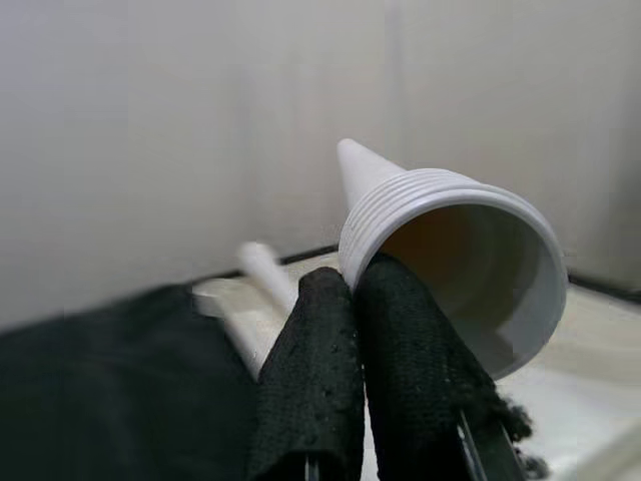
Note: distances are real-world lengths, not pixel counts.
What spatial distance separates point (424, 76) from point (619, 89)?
0.408 meters

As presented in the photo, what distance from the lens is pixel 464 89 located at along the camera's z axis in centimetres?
79.7

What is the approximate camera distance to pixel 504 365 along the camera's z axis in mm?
98

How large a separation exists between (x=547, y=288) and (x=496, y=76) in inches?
33.01

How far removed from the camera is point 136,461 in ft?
1.004

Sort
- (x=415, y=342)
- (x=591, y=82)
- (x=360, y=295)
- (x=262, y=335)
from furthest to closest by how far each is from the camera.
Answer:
1. (x=591, y=82)
2. (x=262, y=335)
3. (x=360, y=295)
4. (x=415, y=342)

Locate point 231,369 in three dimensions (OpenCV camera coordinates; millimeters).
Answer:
(-95, 131, 410)

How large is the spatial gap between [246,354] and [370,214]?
366 mm

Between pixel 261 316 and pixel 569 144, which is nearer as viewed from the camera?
pixel 261 316

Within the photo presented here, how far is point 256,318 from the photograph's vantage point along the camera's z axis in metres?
0.478

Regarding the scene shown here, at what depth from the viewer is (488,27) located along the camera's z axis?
0.799 meters

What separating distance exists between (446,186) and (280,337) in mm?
49

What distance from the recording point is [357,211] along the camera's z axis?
10.4cm

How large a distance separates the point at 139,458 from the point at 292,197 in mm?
543

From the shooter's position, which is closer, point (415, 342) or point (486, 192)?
point (415, 342)

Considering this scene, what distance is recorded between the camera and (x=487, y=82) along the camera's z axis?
0.802 meters

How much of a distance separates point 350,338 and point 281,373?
12mm

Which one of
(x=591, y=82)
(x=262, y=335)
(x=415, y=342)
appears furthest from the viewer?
(x=591, y=82)

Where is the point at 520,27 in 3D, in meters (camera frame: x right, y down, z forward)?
(0.373, -0.408, 0.773)

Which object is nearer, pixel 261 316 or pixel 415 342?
pixel 415 342

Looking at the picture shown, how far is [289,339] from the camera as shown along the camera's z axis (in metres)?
0.066

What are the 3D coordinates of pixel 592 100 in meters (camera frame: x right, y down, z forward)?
(0.551, -0.288, 0.832)

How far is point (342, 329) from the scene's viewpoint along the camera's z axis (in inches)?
2.56
